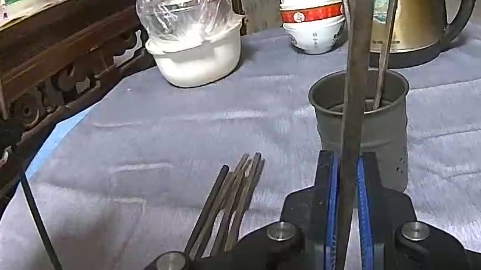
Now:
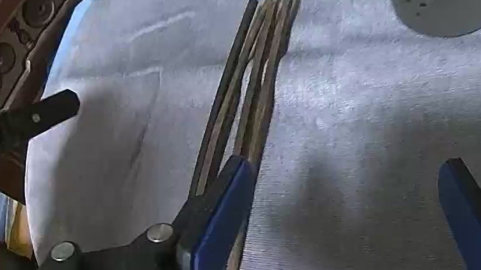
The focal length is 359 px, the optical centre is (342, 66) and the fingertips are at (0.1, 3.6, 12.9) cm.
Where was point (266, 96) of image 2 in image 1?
[232, 238]
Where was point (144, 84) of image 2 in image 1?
[128, 210]
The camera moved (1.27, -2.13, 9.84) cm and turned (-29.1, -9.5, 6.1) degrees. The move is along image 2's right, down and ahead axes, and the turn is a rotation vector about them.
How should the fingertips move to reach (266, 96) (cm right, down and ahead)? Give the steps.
Match in image 1: (232, 238)
Lens distortion: too large to triangulate
Depth ~ 22.3 cm
Right of the camera = (x - centre x) * depth / focal length = (266 - 342) * 22.3 / 359 = -4.7 cm
Down from the camera = (y - centre y) * depth / focal length = (96 - 66) * 22.3 / 359 = 1.9 cm
From the fingertips = (right, down, depth) - fingertips = (-4.7, 1.9, 22.3) - (0.1, 3.6, 12.9) = (-4.8, -1.7, 9.4) cm
Between the fingers? no
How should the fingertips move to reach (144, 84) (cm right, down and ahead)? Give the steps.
Match in image 1: (128, 210)
Lens distortion: too large to triangulate
Depth ~ 27.8 cm
Right of the camera ~ -17.2 cm
Down from the camera ~ 1.6 cm
From the fingertips = (right, down, depth) - fingertips = (-17.2, 1.6, 27.8) - (0.1, 3.6, 12.9) = (-17.3, -2.0, 14.9) cm
Between the fingers? no
